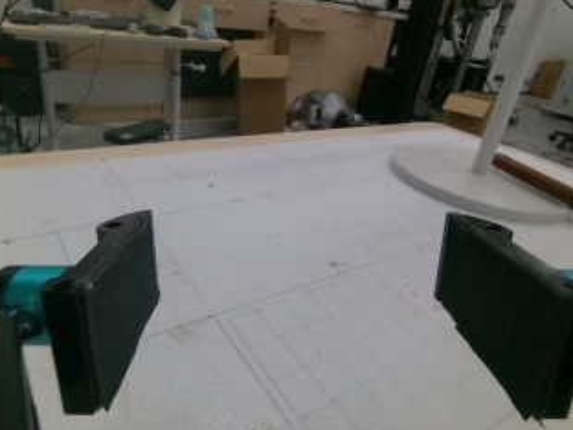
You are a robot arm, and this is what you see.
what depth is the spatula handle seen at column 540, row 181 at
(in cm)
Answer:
The camera is separated from the spatula handle seen at column 540, row 181 by 47.0cm.
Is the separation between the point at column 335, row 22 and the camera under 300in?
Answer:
Yes.
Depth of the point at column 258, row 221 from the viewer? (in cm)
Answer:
Looking through the camera, the point at column 258, row 221 is about 33.8cm away.
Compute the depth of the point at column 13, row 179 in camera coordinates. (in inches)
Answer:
The camera sees the point at column 13, row 179 at a depth of 13.4in.
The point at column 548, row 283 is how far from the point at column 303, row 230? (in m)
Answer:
Measured point to point, the point at column 303, row 230 and the point at column 548, row 283 are 0.269m apart.
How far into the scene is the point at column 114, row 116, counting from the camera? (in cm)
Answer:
Seen from the camera, the point at column 114, row 116 lies at a depth of 238.3cm.
